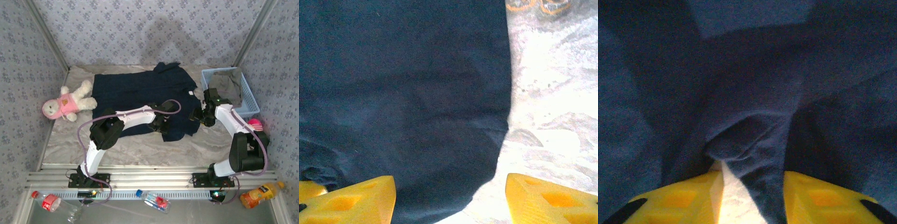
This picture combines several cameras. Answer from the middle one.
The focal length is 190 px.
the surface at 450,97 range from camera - 0.15 metres
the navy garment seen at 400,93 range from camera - 0.16 metres
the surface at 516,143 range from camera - 0.15 metres
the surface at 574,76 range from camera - 0.13 metres
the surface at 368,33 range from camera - 0.16 metres
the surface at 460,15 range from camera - 0.13 metres
